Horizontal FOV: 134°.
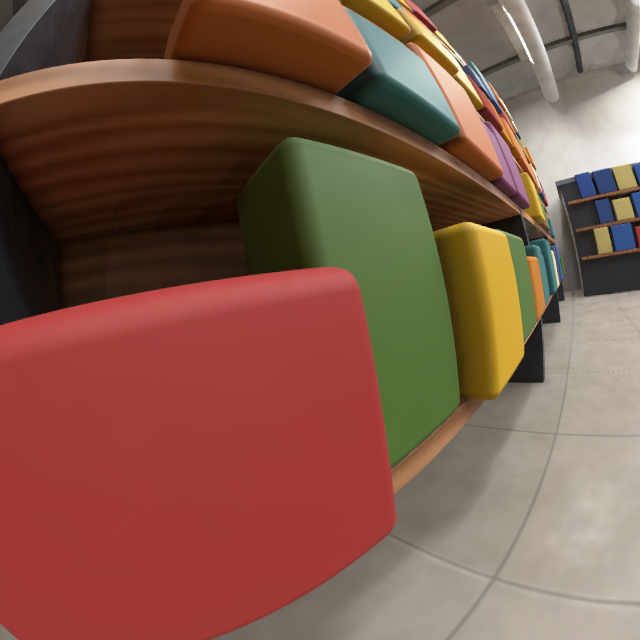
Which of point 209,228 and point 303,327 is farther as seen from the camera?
point 209,228

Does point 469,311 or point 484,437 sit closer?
point 469,311

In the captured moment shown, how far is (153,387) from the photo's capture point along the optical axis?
0.317ft

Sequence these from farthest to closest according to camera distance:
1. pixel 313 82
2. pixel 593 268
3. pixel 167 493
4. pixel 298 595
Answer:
pixel 593 268, pixel 313 82, pixel 298 595, pixel 167 493

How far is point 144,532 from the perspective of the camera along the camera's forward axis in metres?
0.081

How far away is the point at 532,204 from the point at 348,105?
1.678 metres

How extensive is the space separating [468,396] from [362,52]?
535mm

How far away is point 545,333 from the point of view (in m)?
1.753

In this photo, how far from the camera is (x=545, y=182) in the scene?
11.074ft

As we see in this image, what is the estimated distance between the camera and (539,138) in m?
3.137

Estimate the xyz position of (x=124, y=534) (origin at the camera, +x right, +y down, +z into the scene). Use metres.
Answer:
(-0.090, 0.098, 0.075)

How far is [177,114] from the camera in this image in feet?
0.709

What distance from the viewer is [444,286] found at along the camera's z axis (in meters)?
0.373

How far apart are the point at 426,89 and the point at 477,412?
1.163m

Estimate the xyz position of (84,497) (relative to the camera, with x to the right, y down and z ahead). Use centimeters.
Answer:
(-10.1, 7.6, 6.8)

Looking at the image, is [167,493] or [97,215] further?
[97,215]

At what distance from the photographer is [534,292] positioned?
0.764 m

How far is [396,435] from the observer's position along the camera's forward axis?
283 millimetres

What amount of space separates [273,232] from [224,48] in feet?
0.742

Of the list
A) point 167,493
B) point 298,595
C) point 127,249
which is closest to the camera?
point 167,493

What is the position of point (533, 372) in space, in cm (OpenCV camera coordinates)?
(106.6, 26.2, 105.9)

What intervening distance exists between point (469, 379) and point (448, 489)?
46.4 cm

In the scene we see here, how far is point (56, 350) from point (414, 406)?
1.090 ft
